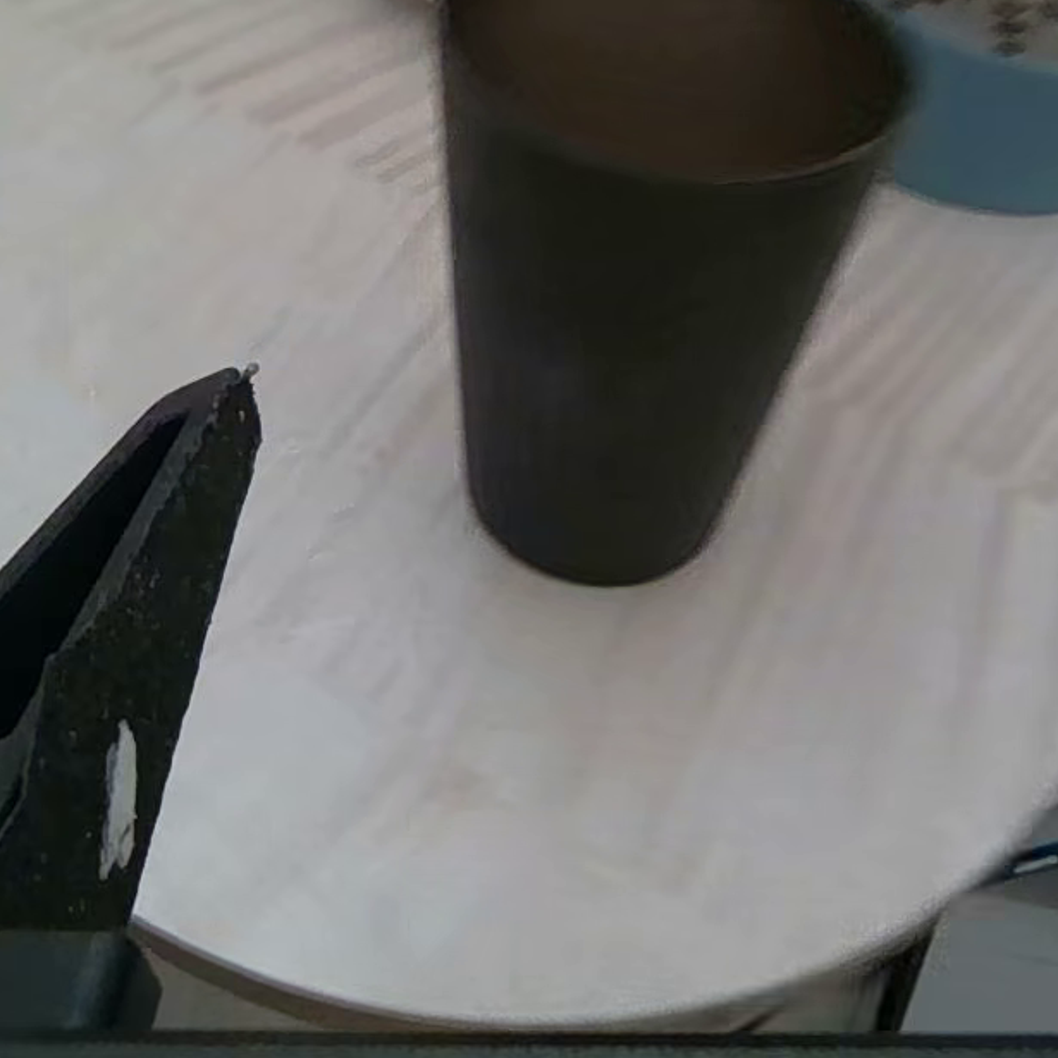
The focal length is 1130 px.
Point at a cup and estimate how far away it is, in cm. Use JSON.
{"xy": [675, 83], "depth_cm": 20.5}
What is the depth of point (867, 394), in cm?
29.4
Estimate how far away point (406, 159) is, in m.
0.344
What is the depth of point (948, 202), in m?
0.349
